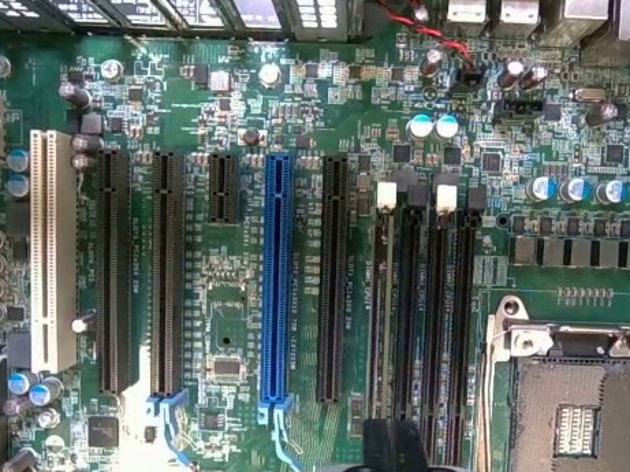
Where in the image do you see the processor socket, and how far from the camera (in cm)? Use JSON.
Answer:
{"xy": [582, 411], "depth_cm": 19.3}

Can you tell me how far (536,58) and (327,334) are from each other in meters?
0.127

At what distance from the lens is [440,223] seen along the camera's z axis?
188 mm

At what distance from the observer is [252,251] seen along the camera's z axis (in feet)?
0.669

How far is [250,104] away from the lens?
203 millimetres

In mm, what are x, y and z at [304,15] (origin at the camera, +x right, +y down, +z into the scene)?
(-3, -71, 178)

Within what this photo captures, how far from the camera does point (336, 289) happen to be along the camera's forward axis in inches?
7.76

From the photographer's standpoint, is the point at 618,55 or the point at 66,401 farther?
the point at 66,401

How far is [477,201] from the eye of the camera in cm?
18.1

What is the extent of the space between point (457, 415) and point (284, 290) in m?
0.080

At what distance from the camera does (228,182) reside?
0.197 meters

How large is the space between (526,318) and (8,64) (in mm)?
214

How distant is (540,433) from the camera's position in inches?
7.65

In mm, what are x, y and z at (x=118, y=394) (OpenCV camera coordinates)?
(-75, 61, 207)

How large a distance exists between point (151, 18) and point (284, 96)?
0.052m

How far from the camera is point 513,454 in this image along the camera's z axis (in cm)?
19.5
